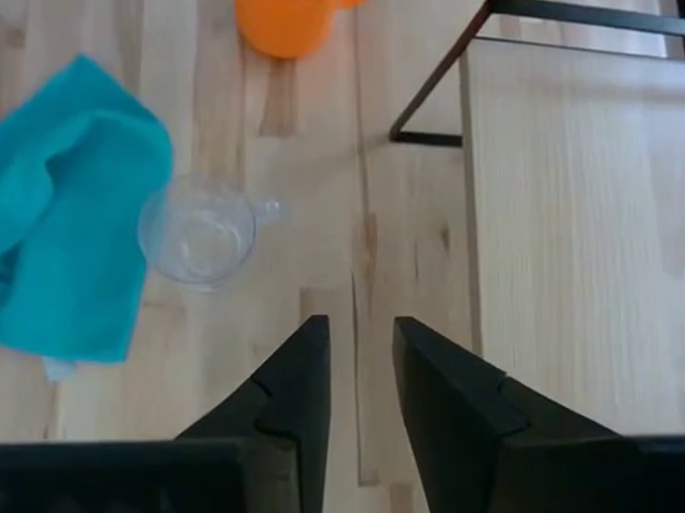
Seen from the camera, the spot at 241,53 lies at a depth of 41.8 cm.
From the viewpoint of this photo, the spot at 670,487 is 3.8 cm away.
The distance from the camera to the spot at 209,237 is 38.7 cm.
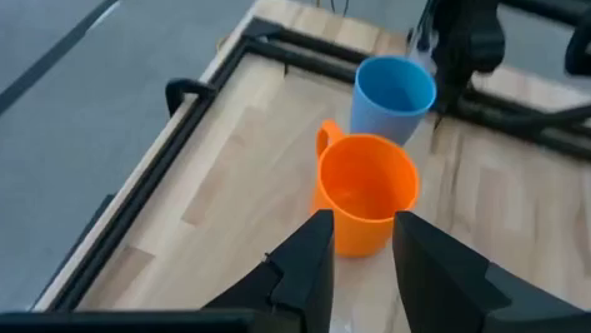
Seen from the camera, the orange mug at 365,192 lies at a depth of 49.3 cm.
From the viewpoint of this photo, the spot at 417,209 is 58.3 cm away.
The distance from the camera to the blue cup at 394,99 is 42.8 cm.
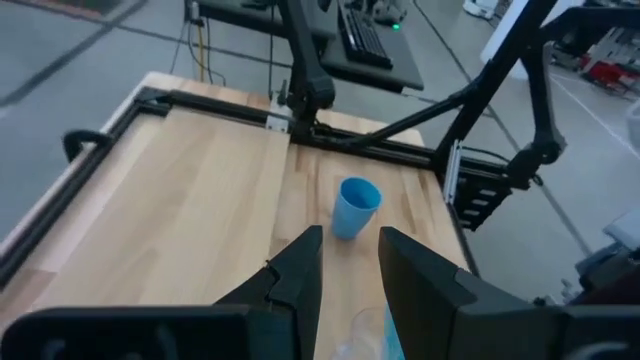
Seen from the camera, the spot at 112,18 lies at a depth of 266.2 cm.
From the viewpoint of this photo, the spot at 247,82 is 235.6 cm away.
The distance from the camera to the shelf board at 171,209 is 38.1 cm.
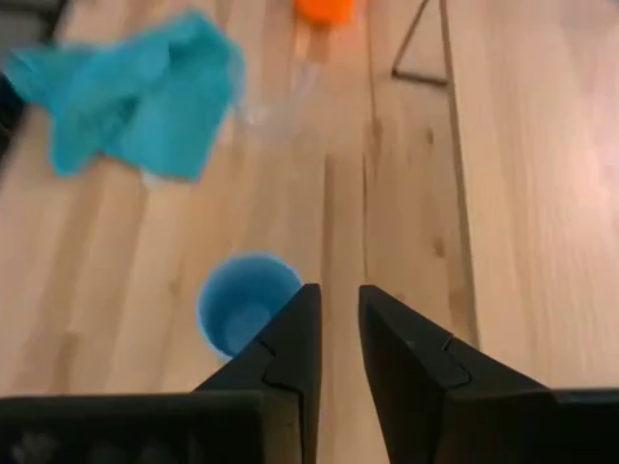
Seen from the camera, the spot at 580,227 lies at a depth of 30.4 cm.
From the viewpoint of this photo, the spot at 442,107 is 52.9 cm away.
The distance from the camera to the spot at 391,364 is 8.3 cm.
